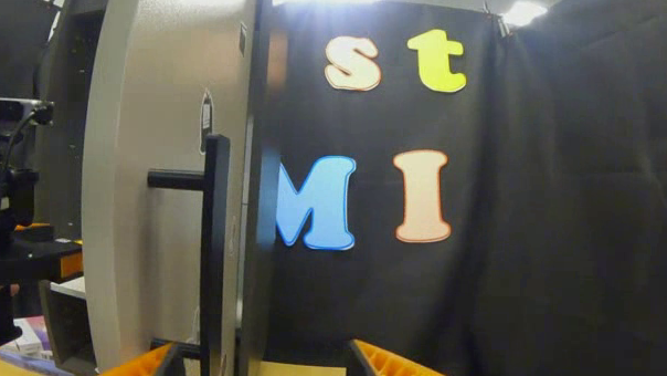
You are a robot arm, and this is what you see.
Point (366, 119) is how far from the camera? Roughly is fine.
It's roughly 105 centimetres from the lens.
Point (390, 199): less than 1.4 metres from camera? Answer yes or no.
yes
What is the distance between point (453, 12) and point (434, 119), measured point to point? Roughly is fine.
roughly 52 centimetres
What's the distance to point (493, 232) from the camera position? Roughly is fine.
Point (493, 232) sits about 96 centimetres away.
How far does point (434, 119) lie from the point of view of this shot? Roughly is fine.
It's 105 centimetres away.
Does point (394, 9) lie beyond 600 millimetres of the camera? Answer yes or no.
yes
